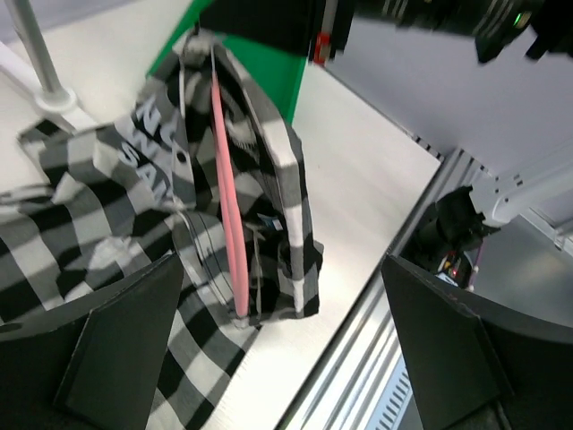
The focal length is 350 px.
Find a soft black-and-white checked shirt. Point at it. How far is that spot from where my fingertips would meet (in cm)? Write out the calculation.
Where the fingertips would meet: at (283, 263), depth ~ 14.9 cm
Soft black-and-white checked shirt: at (130, 194), depth ~ 46.5 cm
Ahead = object depth - fingertip depth = 46.5 - 14.9 = 31.6 cm
Right of the fingertips ~ -20.9 cm
Down from the fingertips ~ -5.1 cm
Straight-line distance = sqrt(ahead**2 + right**2 + down**2) = sqrt(31.6**2 + (-20.9)**2 + (-5.1)**2) = 38.2 cm
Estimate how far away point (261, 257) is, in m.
0.42
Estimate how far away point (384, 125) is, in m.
0.78
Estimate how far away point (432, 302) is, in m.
0.10
